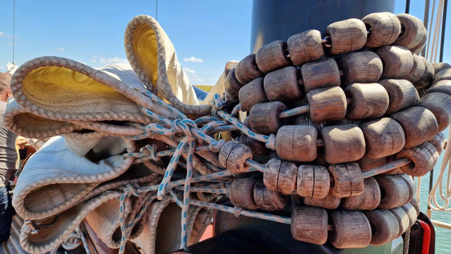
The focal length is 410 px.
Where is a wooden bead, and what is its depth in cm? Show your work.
Pixel: (382, 137)
Endpoints: (365, 140), (403, 134)
Apparent span = sqrt((403 - 365)^2 + (140 - 134)^2) = 38 px
True span ≈ 5.8 cm
Distance = focal length * true span / apparent span = 410 * 5.8 / 38 = 62.6 cm
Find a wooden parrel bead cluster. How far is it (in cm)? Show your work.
Pixel: (342, 126)
Endpoints: (293, 236), (399, 14)
Apparent span = sqrt((399 - 293)^2 + (236 - 14)^2) = 246 px
True span ≈ 38.4 cm
Distance = focal length * true span / apparent span = 410 * 38.4 / 246 = 64.0 cm
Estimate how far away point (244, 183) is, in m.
0.716
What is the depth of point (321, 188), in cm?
61.0
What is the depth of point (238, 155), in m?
0.670
